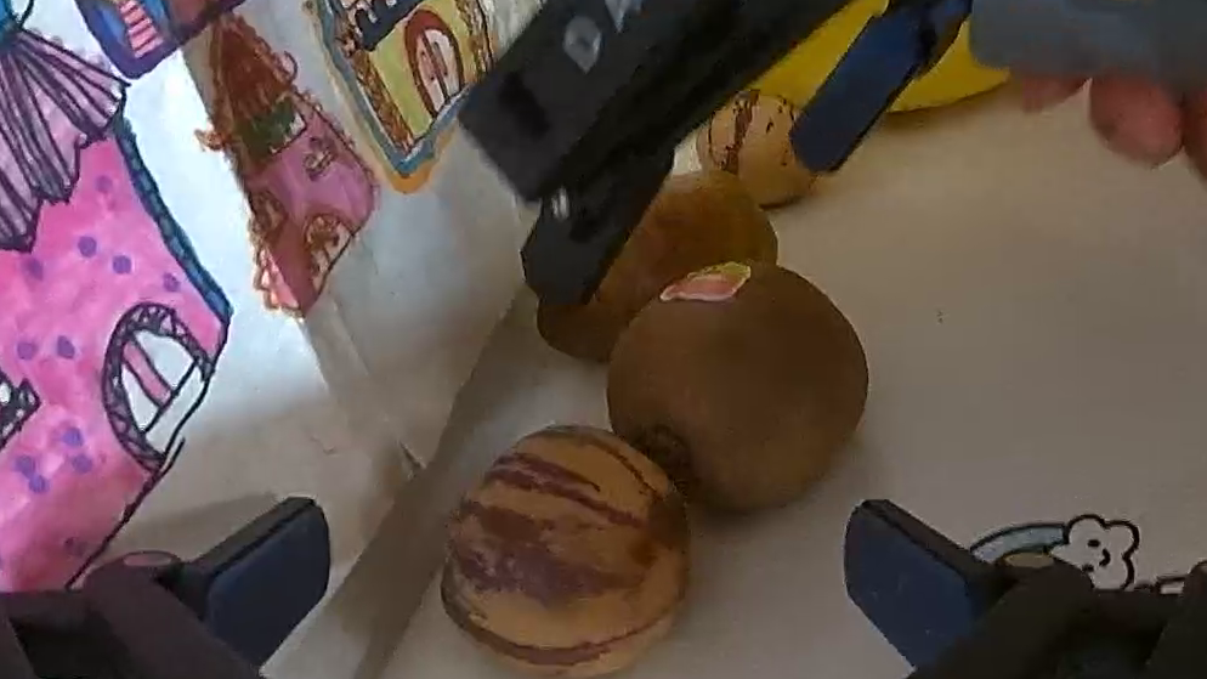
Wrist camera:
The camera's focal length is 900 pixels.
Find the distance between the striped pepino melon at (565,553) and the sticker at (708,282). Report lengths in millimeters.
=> ~73mm.
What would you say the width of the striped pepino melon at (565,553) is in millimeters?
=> ~46mm.
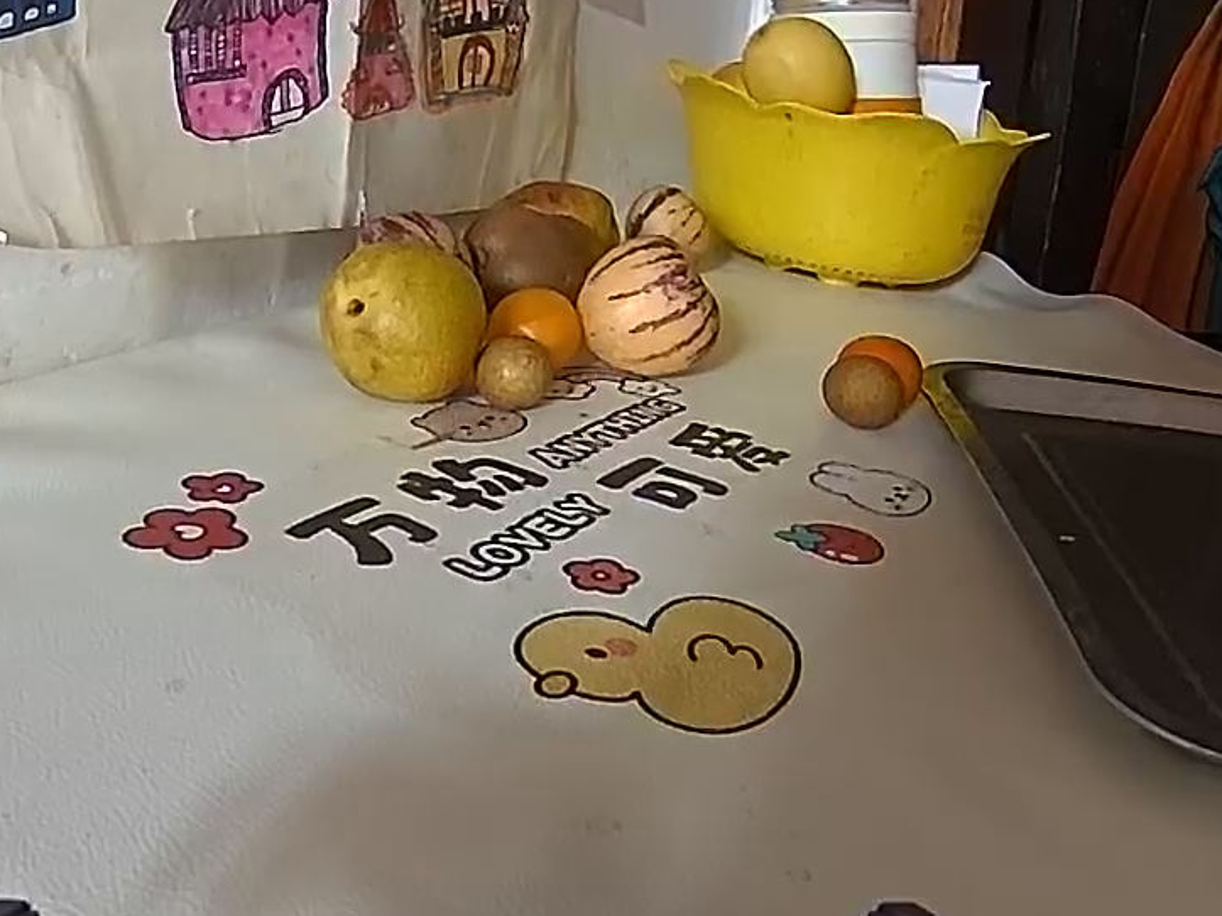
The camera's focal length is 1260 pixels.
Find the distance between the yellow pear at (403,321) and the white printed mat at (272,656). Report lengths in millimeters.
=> ~159mm.
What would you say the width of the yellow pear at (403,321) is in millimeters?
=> ~54mm.
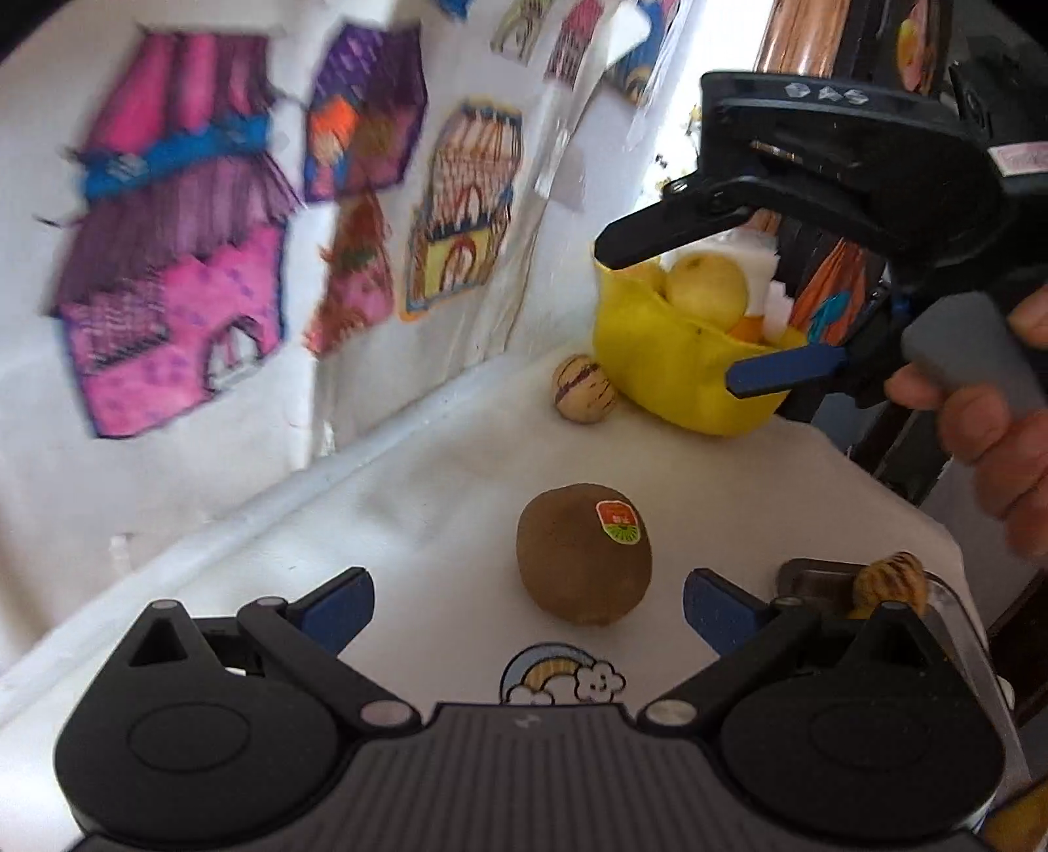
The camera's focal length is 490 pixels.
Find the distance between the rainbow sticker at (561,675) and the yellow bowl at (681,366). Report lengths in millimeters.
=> ~227mm.
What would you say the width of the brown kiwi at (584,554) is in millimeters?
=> ~55mm.
